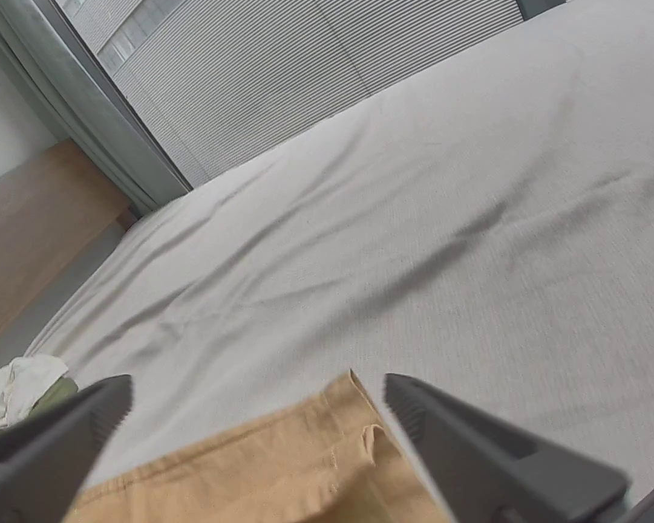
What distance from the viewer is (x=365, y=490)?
14.7 cm

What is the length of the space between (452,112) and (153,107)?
1071 millimetres

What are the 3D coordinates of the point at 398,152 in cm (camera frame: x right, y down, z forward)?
(10.6, -15.1, 43.2)

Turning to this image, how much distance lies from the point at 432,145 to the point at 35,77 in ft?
4.404

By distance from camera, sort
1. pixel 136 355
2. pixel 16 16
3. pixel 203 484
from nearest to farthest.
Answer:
pixel 203 484
pixel 136 355
pixel 16 16

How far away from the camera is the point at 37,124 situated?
0.848 metres

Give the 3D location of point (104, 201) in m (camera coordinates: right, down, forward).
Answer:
(-0.865, -0.222, 1.012)

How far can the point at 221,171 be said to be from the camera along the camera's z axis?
112.2 cm

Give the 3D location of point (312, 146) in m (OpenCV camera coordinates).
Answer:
(-0.028, -0.265, 0.697)

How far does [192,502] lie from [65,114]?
4.279 feet

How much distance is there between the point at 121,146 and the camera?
3.048 ft

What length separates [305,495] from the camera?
0.156m

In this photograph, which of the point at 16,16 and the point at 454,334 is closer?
the point at 454,334

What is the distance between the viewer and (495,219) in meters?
0.244

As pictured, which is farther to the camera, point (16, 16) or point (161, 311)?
point (16, 16)

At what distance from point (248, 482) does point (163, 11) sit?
1.240 meters

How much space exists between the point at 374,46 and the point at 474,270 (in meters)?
0.876

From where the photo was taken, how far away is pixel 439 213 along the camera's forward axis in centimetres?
28.6

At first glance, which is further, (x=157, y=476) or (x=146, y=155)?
(x=146, y=155)

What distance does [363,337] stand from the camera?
22.8 centimetres

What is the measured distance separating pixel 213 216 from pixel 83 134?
77.9 centimetres

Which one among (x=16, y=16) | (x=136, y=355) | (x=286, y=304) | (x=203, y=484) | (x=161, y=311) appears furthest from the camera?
(x=16, y=16)

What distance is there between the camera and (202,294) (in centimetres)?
39.4
